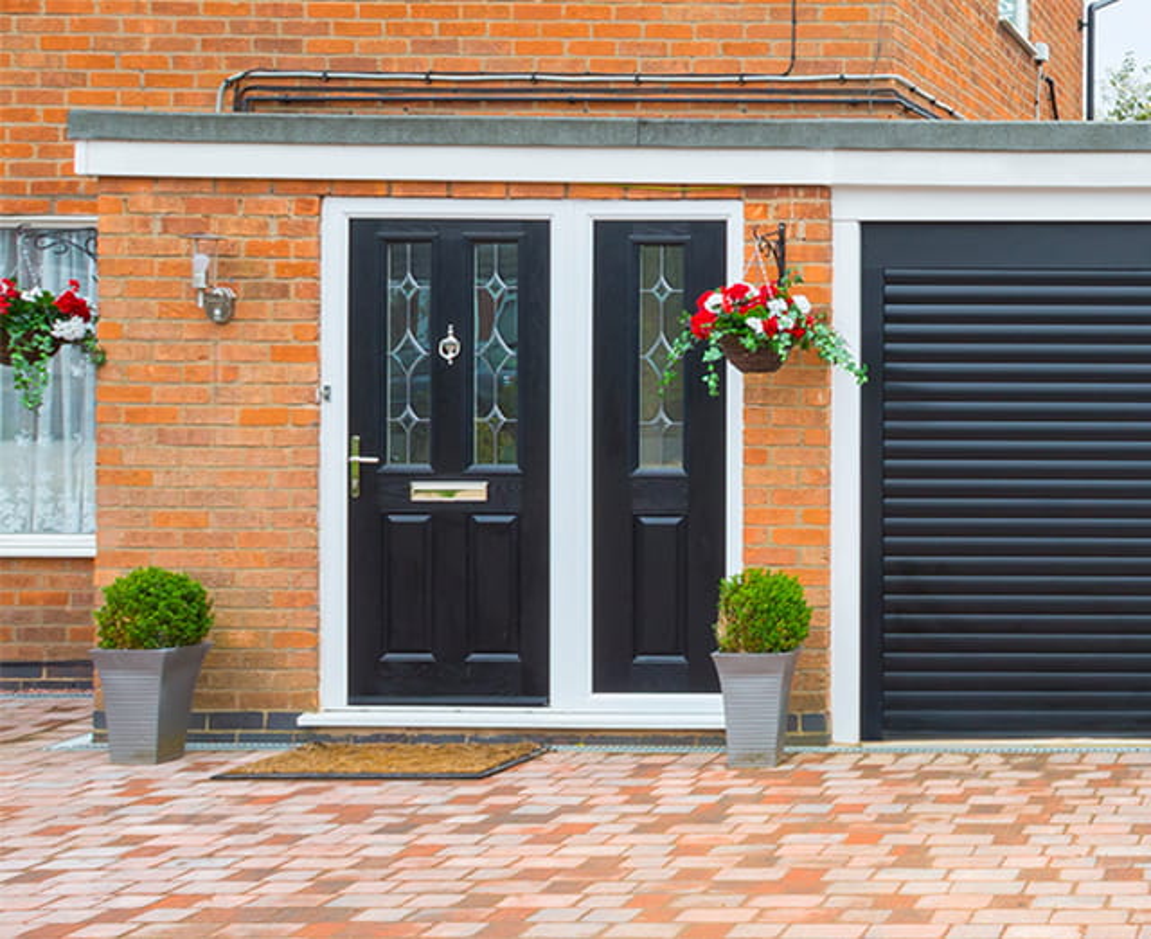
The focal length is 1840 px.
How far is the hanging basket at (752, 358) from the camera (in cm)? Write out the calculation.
Opposite edges: (719, 342), (783, 363)
Actual size ≈ 28.5 cm
Size in the image = √((783 - 719)² + (363 - 342)²) = 67 px
Distance = focal length · actual size / size in the image = 1840 · 28.5 / 67 = 782.7 cm
